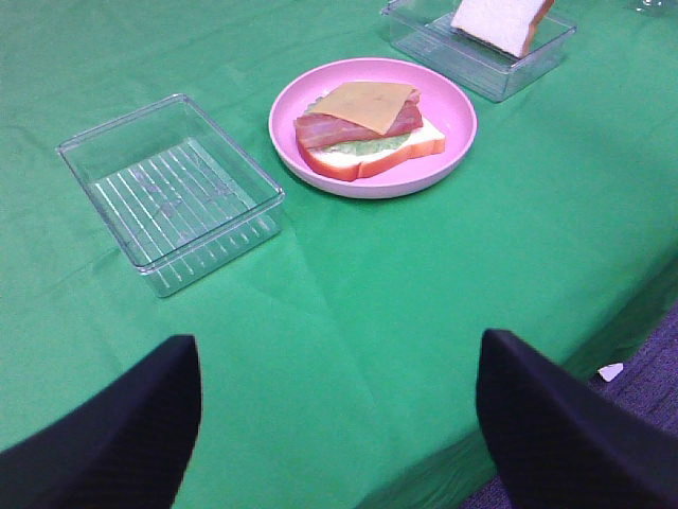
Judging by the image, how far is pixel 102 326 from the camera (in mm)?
415

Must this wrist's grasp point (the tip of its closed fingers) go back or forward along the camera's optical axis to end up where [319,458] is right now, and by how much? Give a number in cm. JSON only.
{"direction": "forward", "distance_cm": 22.6}

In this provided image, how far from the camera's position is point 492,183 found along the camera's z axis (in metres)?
0.509

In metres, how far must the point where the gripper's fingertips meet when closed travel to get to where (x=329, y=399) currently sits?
0.266

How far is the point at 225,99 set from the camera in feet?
2.009

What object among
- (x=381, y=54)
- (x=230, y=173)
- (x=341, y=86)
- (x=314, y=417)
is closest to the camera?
(x=314, y=417)

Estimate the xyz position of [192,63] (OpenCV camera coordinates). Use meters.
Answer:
(-0.183, -0.212, 0.664)

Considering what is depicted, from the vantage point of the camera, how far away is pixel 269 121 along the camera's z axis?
20.93 inches

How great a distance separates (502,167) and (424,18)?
29.3 centimetres

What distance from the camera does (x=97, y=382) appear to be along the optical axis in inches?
15.15

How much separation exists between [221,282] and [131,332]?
78 millimetres

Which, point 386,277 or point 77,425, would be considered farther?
point 386,277

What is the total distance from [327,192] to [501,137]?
19.8cm

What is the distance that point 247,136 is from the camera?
1.855 feet

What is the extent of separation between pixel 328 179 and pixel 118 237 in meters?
0.185

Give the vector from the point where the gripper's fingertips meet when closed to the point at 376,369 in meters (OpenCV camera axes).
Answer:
(0.029, 0.070, 0.265)

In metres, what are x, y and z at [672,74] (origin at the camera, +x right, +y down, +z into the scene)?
(0.395, -0.184, 0.622)

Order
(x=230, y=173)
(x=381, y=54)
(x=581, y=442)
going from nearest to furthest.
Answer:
(x=581, y=442) < (x=230, y=173) < (x=381, y=54)

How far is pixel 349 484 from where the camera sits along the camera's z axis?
0.336 meters

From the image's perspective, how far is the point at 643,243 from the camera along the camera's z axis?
46.1 cm

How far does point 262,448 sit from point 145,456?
11.17 inches

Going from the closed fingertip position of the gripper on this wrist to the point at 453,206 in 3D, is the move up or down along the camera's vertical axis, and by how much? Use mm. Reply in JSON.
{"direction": "up", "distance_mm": 55}

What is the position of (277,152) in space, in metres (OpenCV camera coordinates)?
(-0.063, -0.083, 0.547)

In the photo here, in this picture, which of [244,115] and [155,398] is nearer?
[155,398]

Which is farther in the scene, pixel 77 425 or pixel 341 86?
pixel 341 86

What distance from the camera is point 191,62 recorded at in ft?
2.186

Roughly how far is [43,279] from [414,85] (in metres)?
0.418
